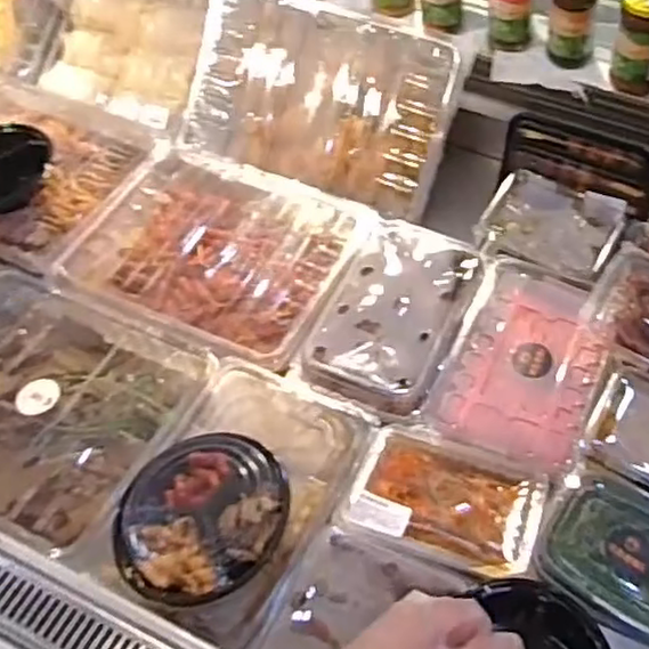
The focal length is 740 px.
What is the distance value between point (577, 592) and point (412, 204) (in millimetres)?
541

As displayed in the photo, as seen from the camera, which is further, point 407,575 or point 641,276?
point 641,276

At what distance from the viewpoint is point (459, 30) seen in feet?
3.41

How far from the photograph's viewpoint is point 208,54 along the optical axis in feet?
3.69

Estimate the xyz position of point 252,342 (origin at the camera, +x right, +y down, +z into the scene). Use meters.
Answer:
(-0.085, 0.021, 0.982)

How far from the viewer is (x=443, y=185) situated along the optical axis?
1.08m

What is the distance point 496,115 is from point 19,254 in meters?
0.68

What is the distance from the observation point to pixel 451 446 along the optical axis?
83.5 cm

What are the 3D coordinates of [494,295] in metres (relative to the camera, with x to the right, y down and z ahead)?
(0.221, -0.037, 0.938)

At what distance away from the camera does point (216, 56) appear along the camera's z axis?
1.12 m

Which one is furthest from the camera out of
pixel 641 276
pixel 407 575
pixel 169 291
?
pixel 169 291

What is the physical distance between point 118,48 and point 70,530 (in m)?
0.76

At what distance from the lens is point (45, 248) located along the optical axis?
3.574ft

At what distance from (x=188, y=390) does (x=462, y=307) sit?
34.3cm

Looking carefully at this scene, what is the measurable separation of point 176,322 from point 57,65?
1.809ft

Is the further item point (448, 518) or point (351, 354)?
point (351, 354)

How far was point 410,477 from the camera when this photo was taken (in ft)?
2.69

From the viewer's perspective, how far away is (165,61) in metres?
1.21

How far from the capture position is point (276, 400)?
0.91 m

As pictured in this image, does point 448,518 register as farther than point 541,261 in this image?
No

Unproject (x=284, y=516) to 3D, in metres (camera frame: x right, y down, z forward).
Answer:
(-0.035, 0.192, 0.785)

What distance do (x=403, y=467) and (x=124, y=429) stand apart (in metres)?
0.32

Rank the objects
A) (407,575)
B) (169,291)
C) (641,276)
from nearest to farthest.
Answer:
(407,575), (641,276), (169,291)
